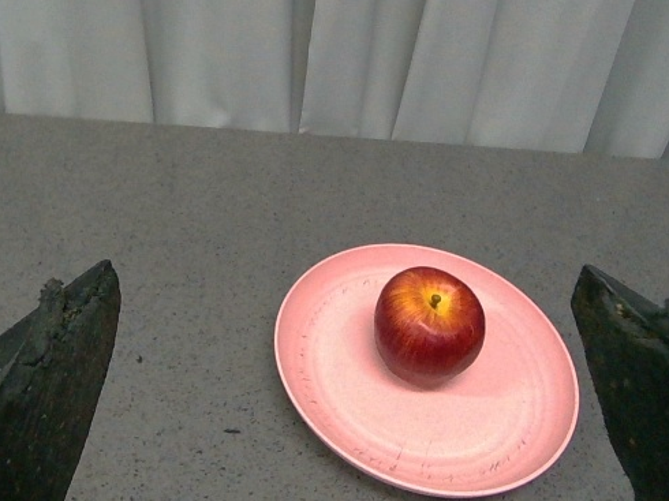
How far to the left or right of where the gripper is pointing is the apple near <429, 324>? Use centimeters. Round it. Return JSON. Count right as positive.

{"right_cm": 9}

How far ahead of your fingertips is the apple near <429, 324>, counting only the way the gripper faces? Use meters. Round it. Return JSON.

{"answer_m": 0.20}

